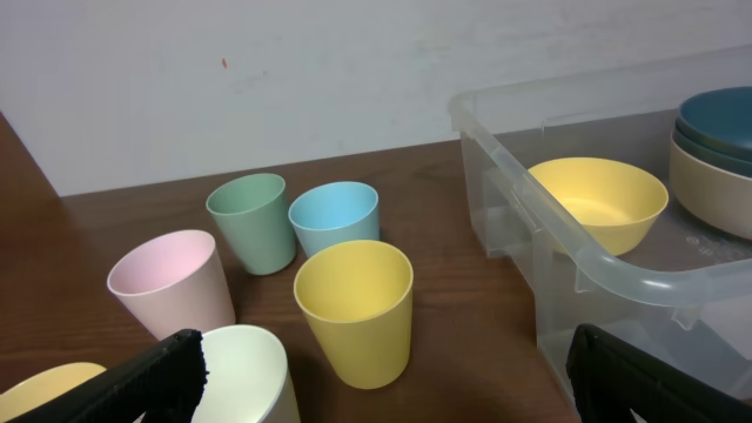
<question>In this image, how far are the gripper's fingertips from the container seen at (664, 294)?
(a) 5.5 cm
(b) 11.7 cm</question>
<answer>(b)</answer>
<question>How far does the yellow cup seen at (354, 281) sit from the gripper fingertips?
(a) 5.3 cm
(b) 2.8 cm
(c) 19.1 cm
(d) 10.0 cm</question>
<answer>(c)</answer>
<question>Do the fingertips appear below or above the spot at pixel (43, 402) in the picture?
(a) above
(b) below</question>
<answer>(a)</answer>
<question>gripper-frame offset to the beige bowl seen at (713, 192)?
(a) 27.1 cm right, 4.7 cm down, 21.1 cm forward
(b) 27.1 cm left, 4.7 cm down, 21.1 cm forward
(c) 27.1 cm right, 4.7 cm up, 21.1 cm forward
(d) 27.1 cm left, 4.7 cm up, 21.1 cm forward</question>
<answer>(a)</answer>
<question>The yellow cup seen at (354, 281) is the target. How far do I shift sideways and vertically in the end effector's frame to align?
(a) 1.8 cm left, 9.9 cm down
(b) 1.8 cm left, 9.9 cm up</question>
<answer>(a)</answer>
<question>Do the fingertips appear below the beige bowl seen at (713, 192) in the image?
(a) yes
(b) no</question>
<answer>(a)</answer>
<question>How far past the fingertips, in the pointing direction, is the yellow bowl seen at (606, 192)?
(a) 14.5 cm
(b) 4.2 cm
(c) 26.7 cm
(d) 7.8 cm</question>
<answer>(c)</answer>
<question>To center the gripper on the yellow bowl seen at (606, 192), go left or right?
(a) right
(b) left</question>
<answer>(a)</answer>
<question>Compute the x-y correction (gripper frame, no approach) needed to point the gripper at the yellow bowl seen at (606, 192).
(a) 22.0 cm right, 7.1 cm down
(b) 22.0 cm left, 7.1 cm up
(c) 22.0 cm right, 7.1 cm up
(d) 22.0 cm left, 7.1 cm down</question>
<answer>(a)</answer>
